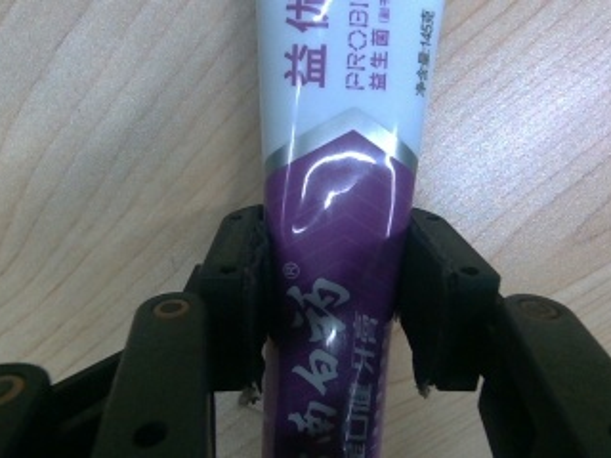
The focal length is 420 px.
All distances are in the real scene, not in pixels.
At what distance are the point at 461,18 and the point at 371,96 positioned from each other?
0.044m

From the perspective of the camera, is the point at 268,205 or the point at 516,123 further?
the point at 516,123

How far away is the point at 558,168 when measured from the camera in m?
0.104

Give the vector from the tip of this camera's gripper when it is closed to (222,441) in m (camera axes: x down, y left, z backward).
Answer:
(0.060, 0.030, -0.008)

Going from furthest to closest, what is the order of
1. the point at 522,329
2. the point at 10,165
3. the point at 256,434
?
the point at 256,434, the point at 10,165, the point at 522,329

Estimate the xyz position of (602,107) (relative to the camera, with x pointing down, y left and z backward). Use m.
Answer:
(-0.029, -0.071, -0.101)

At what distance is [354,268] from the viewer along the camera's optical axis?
77 mm

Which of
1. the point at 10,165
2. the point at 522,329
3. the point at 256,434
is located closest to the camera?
the point at 522,329

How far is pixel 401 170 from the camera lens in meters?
0.074

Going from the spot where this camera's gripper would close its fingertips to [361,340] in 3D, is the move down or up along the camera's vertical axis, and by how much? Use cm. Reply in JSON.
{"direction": "down", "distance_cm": 1.9}

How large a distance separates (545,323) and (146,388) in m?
0.060

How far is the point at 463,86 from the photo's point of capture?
0.099 meters

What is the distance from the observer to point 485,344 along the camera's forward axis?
73 millimetres

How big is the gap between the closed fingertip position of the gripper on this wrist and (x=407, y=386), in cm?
4.8

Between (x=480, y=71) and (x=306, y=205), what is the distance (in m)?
0.058

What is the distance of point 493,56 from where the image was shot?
0.098 meters

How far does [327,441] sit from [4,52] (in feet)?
0.371

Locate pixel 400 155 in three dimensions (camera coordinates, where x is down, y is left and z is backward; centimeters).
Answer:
(-1.3, -1.6, -7.3)

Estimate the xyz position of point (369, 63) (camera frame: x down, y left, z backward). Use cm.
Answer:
(-2.7, -1.1, -6.9)

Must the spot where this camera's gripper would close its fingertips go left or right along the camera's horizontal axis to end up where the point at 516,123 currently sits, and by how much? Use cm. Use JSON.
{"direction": "right", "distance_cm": 4.5}

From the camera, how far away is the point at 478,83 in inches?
3.90

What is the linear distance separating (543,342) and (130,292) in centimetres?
9.4

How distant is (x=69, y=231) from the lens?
0.342ft

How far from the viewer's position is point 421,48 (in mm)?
71

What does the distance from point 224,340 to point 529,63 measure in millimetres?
93

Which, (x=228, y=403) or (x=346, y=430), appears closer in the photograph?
(x=346, y=430)
